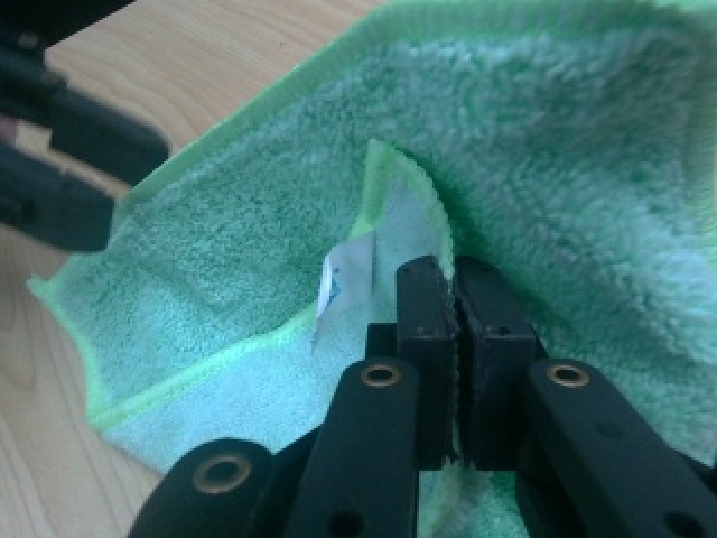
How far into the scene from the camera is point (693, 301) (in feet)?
0.249

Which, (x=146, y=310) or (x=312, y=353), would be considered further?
(x=146, y=310)

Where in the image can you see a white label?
[341,283]

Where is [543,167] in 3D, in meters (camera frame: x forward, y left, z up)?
(0.082, -0.032, 0.018)

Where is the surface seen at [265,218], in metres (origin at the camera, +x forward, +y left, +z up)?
(0.152, 0.028, 0.015)

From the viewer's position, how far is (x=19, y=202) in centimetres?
14.6

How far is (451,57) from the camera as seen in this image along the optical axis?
81 mm

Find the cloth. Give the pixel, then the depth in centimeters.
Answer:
(556, 146), 7.9 centimeters

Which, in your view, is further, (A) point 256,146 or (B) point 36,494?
(B) point 36,494

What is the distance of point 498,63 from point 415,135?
0.078 ft

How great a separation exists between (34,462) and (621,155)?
0.215 metres

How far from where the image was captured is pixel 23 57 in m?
0.181

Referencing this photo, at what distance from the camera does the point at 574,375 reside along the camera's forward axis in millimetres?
69

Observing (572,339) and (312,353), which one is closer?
(572,339)

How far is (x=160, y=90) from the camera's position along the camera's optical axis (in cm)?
32.4

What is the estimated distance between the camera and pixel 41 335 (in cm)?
22.5

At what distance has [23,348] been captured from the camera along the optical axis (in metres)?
0.223

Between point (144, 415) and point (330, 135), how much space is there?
0.423 ft

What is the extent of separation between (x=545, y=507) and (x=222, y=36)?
1.196ft
